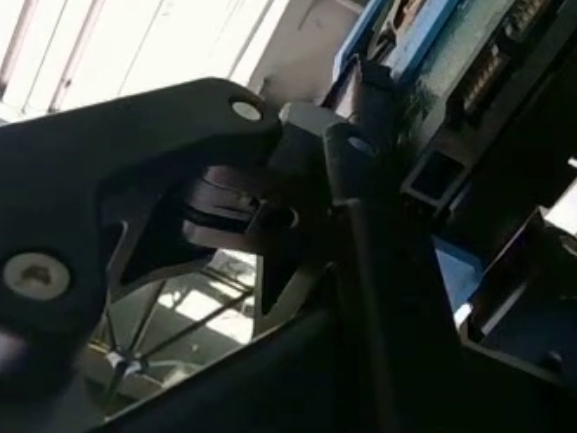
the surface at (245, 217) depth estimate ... 0.112 metres
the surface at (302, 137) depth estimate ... 0.118 metres
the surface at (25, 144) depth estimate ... 0.087 metres
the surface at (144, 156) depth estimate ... 0.093 metres
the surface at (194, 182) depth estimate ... 0.108 metres
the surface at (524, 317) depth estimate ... 0.112 metres
